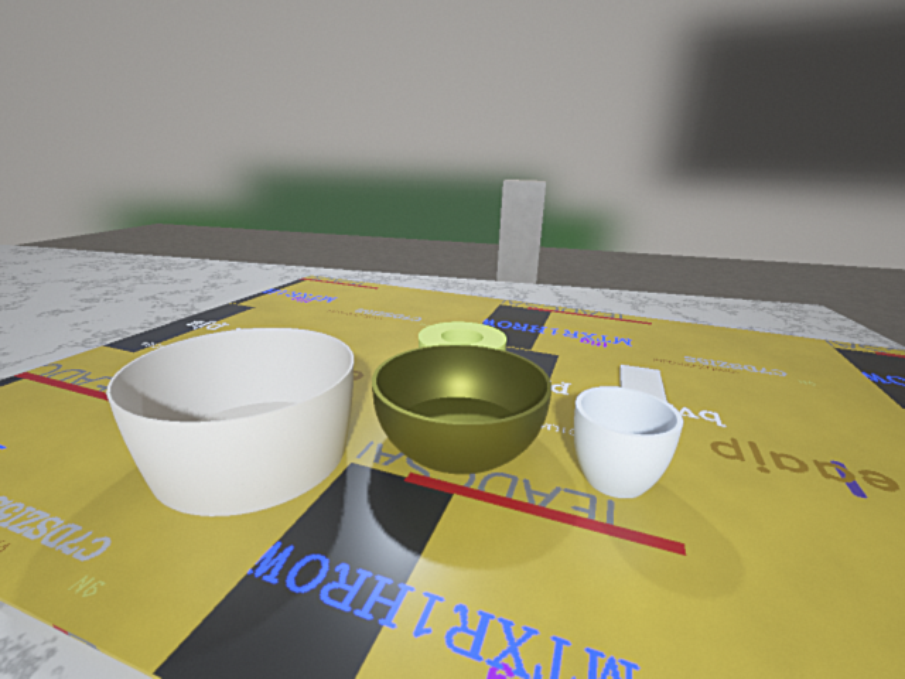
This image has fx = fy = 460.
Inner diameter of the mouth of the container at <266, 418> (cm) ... 10
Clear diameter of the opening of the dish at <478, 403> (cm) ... 9
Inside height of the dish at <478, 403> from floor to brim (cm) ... 3
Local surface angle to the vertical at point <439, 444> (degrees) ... 8
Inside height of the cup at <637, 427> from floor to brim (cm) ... 3
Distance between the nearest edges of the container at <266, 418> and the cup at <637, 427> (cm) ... 11
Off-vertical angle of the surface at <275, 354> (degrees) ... 6
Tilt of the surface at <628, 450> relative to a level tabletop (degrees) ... 88
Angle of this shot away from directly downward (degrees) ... 69
